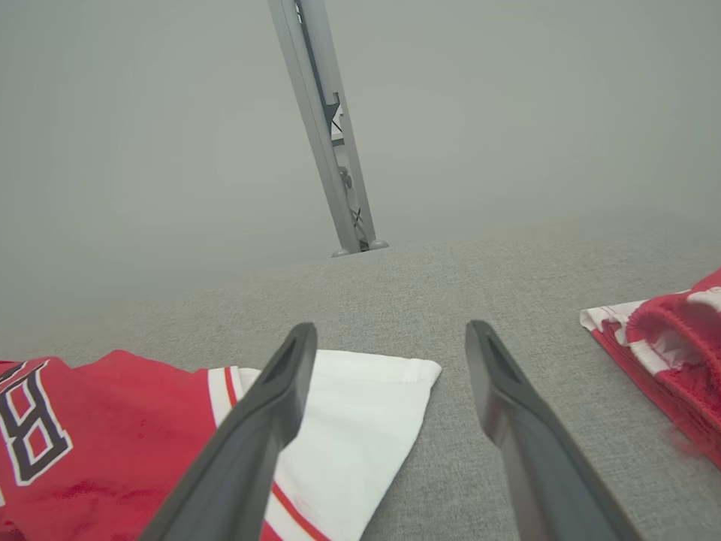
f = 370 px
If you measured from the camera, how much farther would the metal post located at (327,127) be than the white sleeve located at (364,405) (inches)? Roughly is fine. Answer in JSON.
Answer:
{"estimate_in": 16}
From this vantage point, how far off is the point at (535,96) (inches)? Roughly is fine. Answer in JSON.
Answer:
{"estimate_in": 23}
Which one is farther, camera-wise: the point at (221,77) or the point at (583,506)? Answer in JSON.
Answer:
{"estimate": "point at (221,77)"}
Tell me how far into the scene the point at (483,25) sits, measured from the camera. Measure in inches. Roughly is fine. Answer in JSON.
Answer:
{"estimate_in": 21}
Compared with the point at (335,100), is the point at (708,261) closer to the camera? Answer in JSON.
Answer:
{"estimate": true}
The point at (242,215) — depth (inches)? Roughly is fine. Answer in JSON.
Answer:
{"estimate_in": 27}
